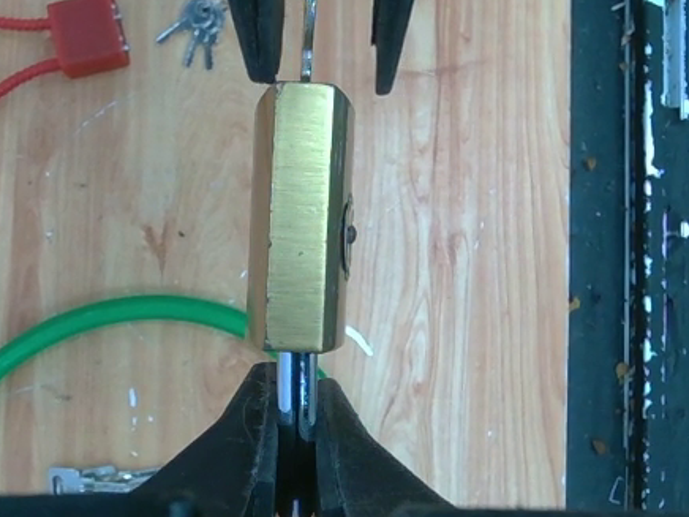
Operator: Report the point-to-point distance between the spot at (81, 174) and the spot at (5, 277). I need it in inches.
Robot: 2.4 inches
Operator: What depth would a depth sensor at the camera report for the spot at (95, 192) (inches)?
Robot: 12.9 inches
Operator: Depth of the spot at (670, 155) from the viewer (inches)?
Robot: 14.1 inches
